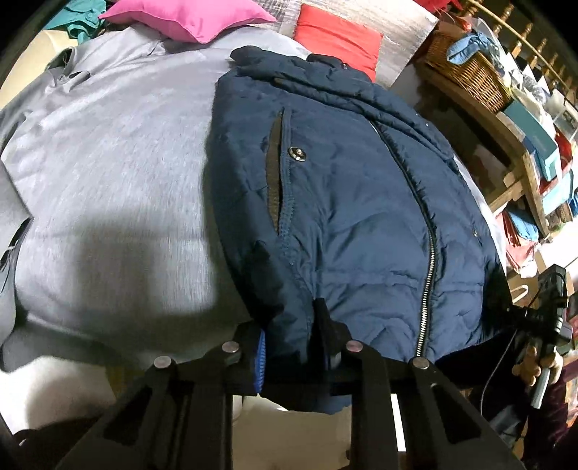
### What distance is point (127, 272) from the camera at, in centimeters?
10.8 centimeters

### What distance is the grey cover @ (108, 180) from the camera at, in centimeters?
12.2 centimeters

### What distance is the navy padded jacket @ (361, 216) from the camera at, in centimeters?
17.1 centimeters

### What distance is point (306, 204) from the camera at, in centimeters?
15.4 centimeters

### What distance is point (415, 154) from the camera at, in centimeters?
28.1 centimeters

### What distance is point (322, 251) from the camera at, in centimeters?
14.5 centimeters

